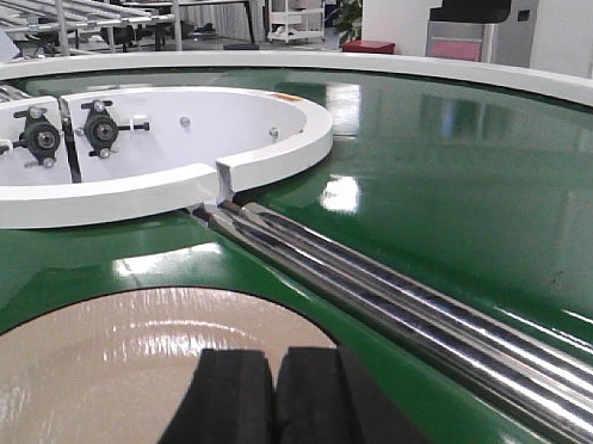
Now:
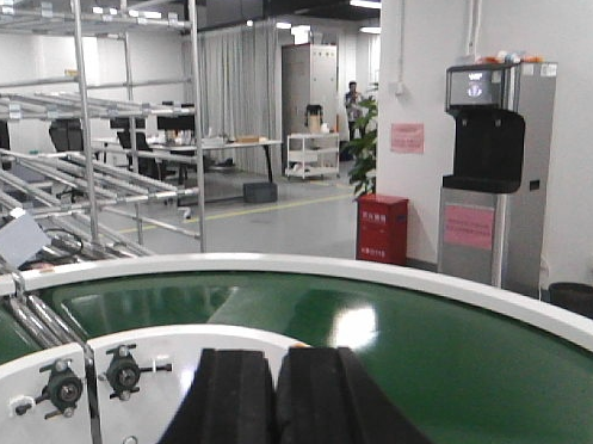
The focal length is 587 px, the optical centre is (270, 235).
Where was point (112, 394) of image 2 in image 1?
[91, 152]
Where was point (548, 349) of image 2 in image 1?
[525, 100]
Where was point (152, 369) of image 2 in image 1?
[129, 127]
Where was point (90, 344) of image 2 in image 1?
[64, 98]
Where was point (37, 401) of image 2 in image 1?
[15, 145]
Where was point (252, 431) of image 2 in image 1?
on the gripper
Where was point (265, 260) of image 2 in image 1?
[244, 56]
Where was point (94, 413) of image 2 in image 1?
[75, 169]
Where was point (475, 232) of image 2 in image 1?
hidden
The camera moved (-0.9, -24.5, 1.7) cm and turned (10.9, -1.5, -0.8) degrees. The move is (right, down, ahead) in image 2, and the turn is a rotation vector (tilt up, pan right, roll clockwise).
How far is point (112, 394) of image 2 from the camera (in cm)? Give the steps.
Match in image 1: (91, 152)
Lens distortion: small
With the camera's turn undone = (91, 152) rotated by (-10.9, 1.5, 0.8) degrees = (110, 262)
Disparity in y = 262 - 394 = -132 px
Pixels from centre = 262 - 235 = 27 px
Depth = (focal length × move down - pixels from centre × move ahead) / disparity = (587 × (-24.5) - 27 × 1.7) / (-132) = (-14381.5 - 45.9) / (-132) = -14427.4 / (-132) = 109.3 cm
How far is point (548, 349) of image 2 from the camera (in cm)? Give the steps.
Match in image 1: (525, 100)
Lens distortion: small
With the camera's turn undone = (525, 100) rotated by (-10.9, 1.5, 0.8) degrees = (538, 217)
Disparity in y = 217 - 349 = -132 px
Pixels from centre = 217 - 235 = -18 px
Depth = (focal length × move down - pixels from centre × move ahead) / disparity = (587 × (-24.5) - (-18) × 1.7) / (-132) = (-14381.5 - (-30.6)) / (-132) = -14350.9 / (-132) = 108.7 cm
